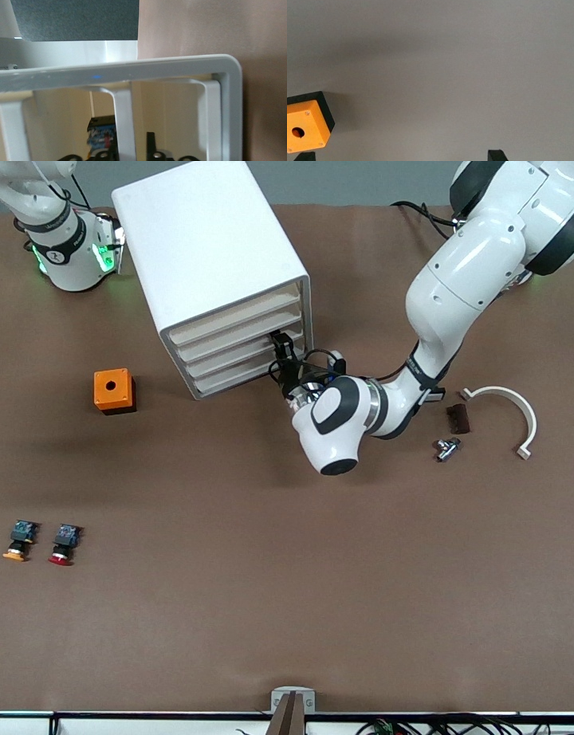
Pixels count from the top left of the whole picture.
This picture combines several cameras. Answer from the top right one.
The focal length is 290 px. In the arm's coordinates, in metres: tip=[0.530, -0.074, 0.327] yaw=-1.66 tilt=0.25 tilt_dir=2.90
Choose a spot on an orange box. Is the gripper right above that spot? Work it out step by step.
Orange box: pixel (301, 119)
Going straight down, the gripper lands at: (420, 12)
Gap right in the picture ~ -0.198 m
Gap up in the picture ~ -0.166 m
Picture right, in the arm's axes = (cos(yaw), sin(yaw)) = (cos(-1.66), sin(-1.66)) = (-0.089, -0.996)
Picture up, in the arm's axes = (-sin(yaw), cos(yaw)) = (0.996, -0.089)
Move = gap right * picture right + gap up * picture up = -0.198 * (-0.089, -0.996) + (-0.166) * (0.996, -0.089) = (-0.148, 0.212) m
Target = tip + move = (0.530, -0.074) + (-0.148, 0.212) = (0.382, 0.138) m
Length of the move = sqrt((-0.148)**2 + 0.212**2) = 0.259 m
Lined up (within 0.02 m)? 0.259 >= 0.02, so no
